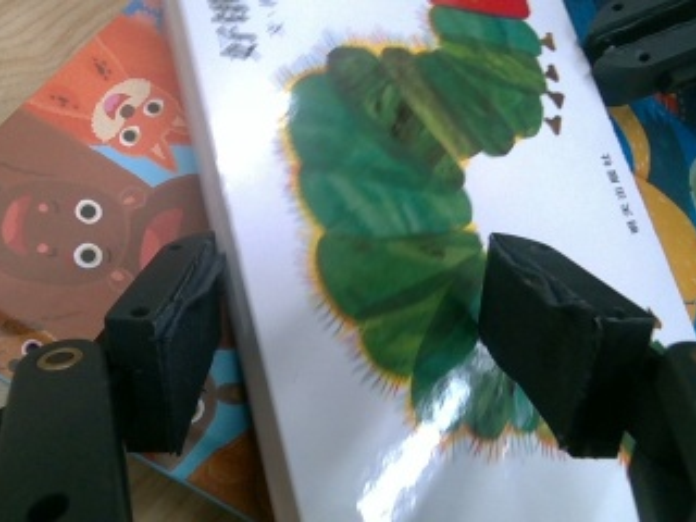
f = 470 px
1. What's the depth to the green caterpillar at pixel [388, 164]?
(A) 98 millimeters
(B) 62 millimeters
(A) 98 millimeters
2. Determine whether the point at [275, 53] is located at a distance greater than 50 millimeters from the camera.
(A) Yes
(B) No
(A) Yes
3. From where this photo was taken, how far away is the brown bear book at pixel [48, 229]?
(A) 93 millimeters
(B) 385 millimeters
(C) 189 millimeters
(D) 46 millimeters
(A) 93 millimeters
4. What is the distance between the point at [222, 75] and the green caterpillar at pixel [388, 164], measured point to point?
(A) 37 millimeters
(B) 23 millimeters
(A) 37 millimeters
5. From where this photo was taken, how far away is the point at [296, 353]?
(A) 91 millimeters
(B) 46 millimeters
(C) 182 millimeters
(A) 91 millimeters
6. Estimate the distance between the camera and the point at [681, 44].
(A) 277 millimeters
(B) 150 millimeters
(B) 150 millimeters
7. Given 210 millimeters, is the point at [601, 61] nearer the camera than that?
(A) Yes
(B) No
(A) Yes
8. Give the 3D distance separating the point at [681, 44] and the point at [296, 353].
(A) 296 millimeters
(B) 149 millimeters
(B) 149 millimeters
